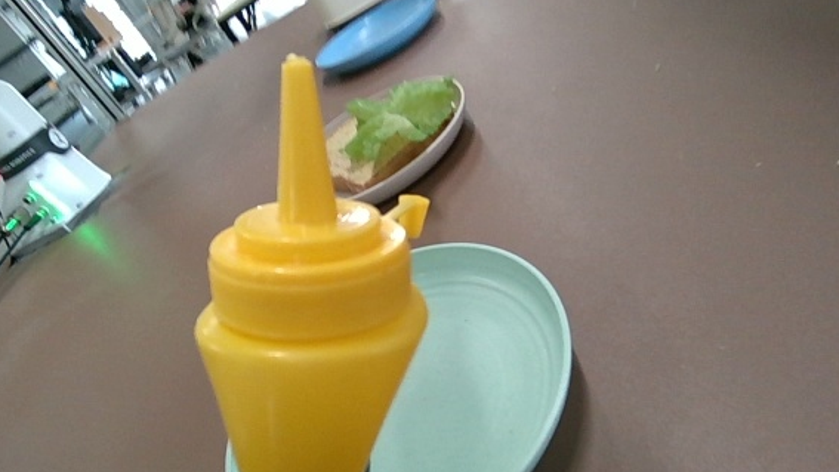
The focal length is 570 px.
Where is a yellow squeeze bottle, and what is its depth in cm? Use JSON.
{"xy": [308, 332], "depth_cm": 9.0}
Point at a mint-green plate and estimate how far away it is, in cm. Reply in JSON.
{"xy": [474, 417], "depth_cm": 27.7}
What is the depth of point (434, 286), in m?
0.35
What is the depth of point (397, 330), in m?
0.10
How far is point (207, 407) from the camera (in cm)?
40.4
